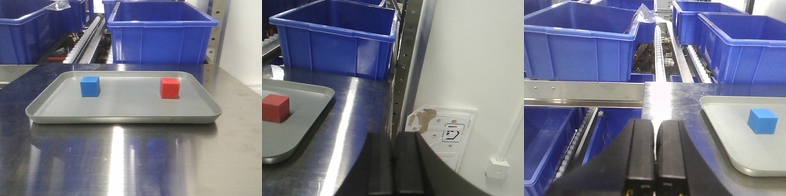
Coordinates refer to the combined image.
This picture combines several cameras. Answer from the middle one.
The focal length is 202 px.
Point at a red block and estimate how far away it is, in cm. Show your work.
Location: (275, 107)
Edges: (275, 94), (275, 122)
Apparent size = 122 - 94 = 28 px
True size ~ 4.9 cm
Depth = focal length * true size / apparent size = 202 * 4.9 / 28 = 35.4 cm
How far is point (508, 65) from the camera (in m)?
0.82
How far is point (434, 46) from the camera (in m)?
0.80
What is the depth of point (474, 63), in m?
0.81
